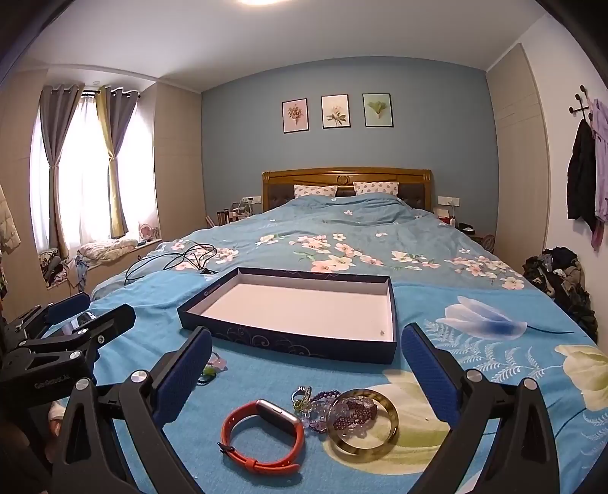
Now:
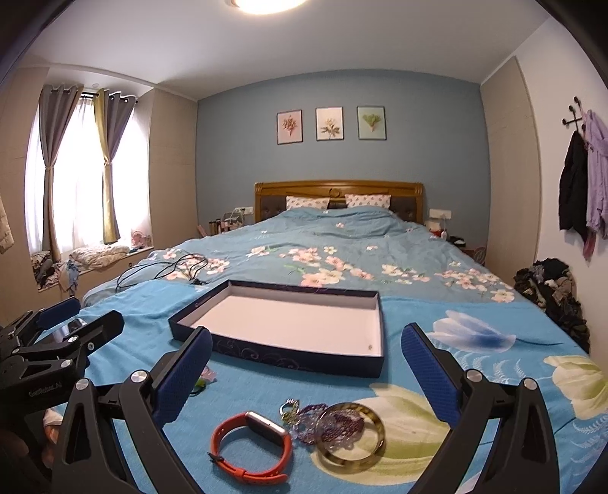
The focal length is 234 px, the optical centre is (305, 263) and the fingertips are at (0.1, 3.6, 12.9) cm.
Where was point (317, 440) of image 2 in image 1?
[329, 429]
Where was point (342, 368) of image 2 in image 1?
[354, 354]
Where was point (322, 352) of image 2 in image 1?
[334, 338]
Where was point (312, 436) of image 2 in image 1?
[324, 424]
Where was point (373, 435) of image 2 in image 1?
[386, 423]
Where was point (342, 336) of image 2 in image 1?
[354, 322]
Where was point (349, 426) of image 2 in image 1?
[362, 414]
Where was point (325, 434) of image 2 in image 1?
[337, 422]
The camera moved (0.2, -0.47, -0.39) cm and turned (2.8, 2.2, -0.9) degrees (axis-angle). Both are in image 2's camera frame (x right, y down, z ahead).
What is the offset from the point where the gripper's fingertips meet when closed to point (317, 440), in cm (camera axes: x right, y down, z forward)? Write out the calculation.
In image 1: (329, 429)
Lens distortion: too large to triangulate
Estimated depth ≈ 14.7 cm
Right of the camera ≈ 1.0 cm
Down from the camera ≈ 14.2 cm
Offset = (right, down, depth) − fingertips = (1.0, 14.2, 14.7) − (0.1, 3.6, 12.9) = (0.9, 10.6, 1.8) cm
Between the fingers? no
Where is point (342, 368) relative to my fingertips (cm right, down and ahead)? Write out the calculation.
In image 1: (354, 354)
Lens distortion: small
Corrected for the turn = (354, 354) rotated by (-2.8, -2.2, 0.9) degrees = (344, 367)
Disparity in x = 344 − 342 = 2 px, too small to triangulate
Estimated depth ≈ 24.3 cm
Right of the camera ≈ 4.2 cm
Down from the camera ≈ 11.8 cm
Offset = (right, down, depth) − fingertips = (4.2, 11.8, 24.3) − (0.1, 3.6, 12.9) = (4.1, 8.2, 11.4) cm
Between the fingers? no
